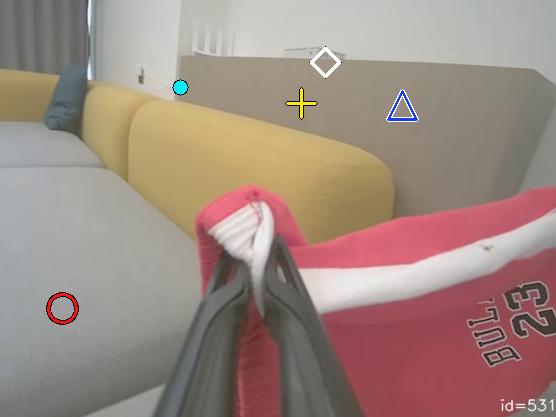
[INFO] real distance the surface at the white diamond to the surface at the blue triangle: 12 in
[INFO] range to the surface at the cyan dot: 67 in
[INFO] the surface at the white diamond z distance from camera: 39 in
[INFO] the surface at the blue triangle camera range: 33 in
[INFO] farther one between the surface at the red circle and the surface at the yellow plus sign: the surface at the yellow plus sign
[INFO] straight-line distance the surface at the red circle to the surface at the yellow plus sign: 34 in
